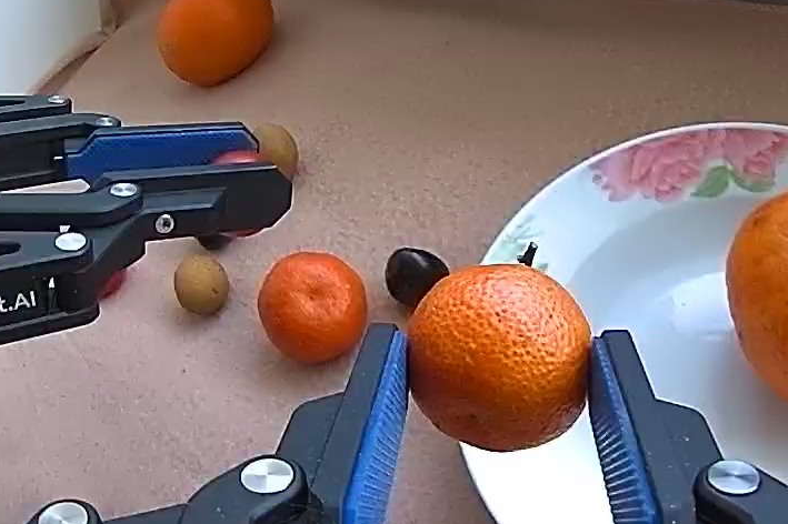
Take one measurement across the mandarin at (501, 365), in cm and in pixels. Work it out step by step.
True size ≈ 3.5 cm
Opposite edges: (492, 264), (509, 452)
Size in pixels = √((509 - 492)² + (452 - 264)²) = 189 px
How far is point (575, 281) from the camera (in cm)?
23.1
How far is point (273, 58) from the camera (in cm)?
39.6
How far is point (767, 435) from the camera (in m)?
0.19
